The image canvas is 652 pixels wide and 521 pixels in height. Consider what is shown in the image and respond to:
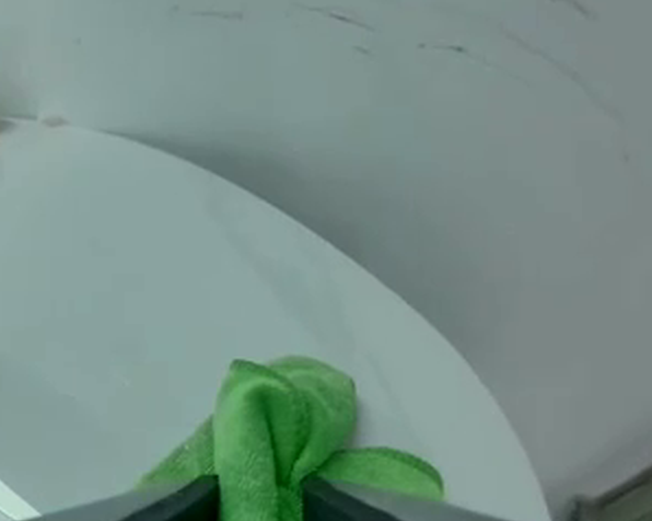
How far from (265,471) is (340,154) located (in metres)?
0.32

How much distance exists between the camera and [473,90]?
0.30 meters

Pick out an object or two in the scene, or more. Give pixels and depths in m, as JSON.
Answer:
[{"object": "cloth", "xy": [263, 511], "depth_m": 0.082}]

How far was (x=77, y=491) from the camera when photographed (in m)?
0.09

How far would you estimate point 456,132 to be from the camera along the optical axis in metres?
0.32

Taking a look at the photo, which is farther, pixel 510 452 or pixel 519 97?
pixel 519 97

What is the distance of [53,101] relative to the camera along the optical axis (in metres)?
0.39

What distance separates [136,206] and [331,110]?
0.21 metres

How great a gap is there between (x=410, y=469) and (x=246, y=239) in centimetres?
20.3

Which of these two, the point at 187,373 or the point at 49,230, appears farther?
the point at 49,230

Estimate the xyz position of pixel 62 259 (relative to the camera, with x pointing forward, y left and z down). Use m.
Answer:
(0.185, 0.181, -0.007)

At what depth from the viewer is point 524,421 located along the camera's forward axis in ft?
1.43

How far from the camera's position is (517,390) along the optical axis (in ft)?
1.38

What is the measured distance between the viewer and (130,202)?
0.867 ft

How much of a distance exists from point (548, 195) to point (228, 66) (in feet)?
1.17

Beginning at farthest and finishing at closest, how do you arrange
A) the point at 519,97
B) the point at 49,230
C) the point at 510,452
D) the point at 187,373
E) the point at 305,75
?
the point at 305,75 > the point at 519,97 > the point at 49,230 > the point at 510,452 > the point at 187,373

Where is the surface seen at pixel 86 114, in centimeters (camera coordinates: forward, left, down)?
(39.4, 33.6, -23.0)

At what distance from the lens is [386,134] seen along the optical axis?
0.34 metres
